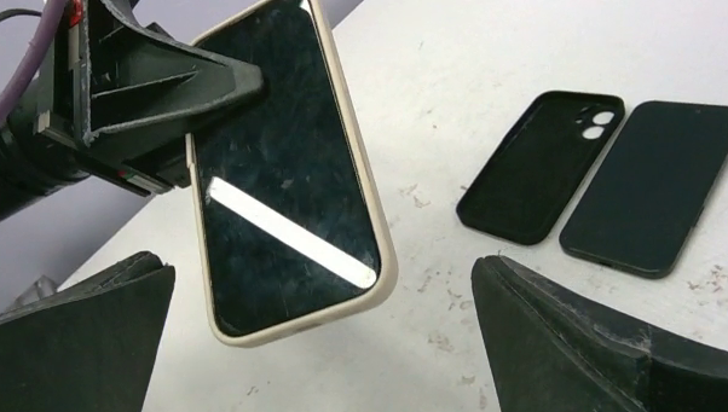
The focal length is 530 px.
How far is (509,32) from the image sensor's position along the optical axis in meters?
0.574

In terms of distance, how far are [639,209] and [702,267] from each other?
0.175 ft

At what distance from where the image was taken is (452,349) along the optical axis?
35.8cm

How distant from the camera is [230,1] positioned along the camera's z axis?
70.4cm

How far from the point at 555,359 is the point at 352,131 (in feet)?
0.390

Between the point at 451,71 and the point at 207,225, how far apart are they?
424 mm

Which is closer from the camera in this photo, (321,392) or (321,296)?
(321,296)

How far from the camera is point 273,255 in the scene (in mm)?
192

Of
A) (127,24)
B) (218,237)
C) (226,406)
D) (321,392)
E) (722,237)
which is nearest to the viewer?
(218,237)

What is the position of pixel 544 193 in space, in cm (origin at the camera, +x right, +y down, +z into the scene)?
(13.6, -0.9, 40.6)

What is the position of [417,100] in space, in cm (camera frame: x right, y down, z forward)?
(5.6, -11.2, 56.3)

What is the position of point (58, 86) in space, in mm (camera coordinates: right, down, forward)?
(-142, -56, 233)

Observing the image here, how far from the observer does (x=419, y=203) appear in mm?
462

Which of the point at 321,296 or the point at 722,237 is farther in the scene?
the point at 722,237

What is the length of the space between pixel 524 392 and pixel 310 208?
0.333 feet

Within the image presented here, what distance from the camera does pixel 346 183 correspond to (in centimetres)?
19.1

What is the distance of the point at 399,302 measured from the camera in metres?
0.402

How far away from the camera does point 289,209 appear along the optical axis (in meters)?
0.196

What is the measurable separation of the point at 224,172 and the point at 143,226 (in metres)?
0.487

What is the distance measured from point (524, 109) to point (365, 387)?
11.13 inches

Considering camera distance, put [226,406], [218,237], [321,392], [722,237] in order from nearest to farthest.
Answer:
[218,237]
[722,237]
[321,392]
[226,406]

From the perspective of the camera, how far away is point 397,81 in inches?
23.91

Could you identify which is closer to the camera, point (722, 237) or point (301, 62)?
point (301, 62)
